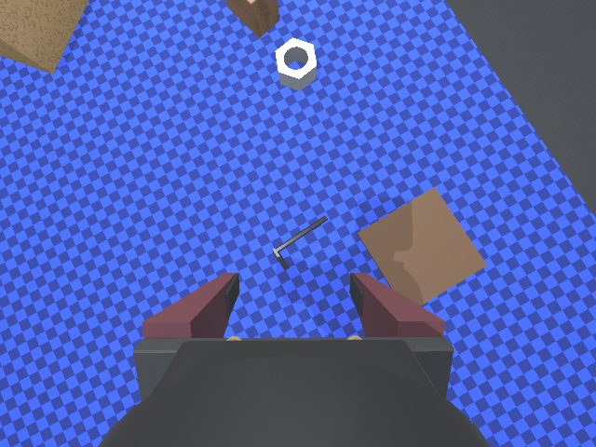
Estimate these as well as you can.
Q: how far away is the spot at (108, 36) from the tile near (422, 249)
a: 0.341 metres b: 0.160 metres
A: a
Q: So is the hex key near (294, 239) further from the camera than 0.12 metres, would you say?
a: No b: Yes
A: b
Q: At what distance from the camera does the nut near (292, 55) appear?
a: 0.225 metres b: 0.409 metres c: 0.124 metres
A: a
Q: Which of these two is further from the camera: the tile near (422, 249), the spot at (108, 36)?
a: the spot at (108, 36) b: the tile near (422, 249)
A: a
